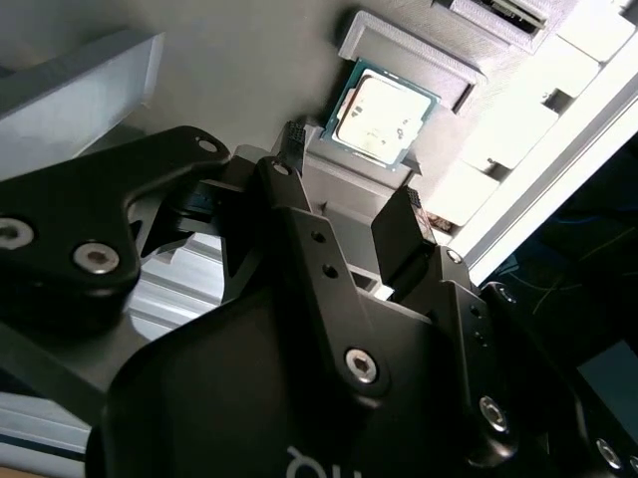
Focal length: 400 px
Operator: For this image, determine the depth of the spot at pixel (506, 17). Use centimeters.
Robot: Approximately 13.2 cm.
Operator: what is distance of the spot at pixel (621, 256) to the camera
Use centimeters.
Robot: Approximately 124.8 cm.
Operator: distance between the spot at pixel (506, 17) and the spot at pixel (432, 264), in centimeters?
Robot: Approximately 8.8 cm.
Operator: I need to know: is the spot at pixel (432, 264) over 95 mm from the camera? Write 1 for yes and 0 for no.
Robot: 1
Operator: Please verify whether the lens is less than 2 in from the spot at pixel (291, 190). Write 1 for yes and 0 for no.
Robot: 0
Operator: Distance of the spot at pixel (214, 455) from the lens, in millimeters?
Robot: Approximately 53 mm.
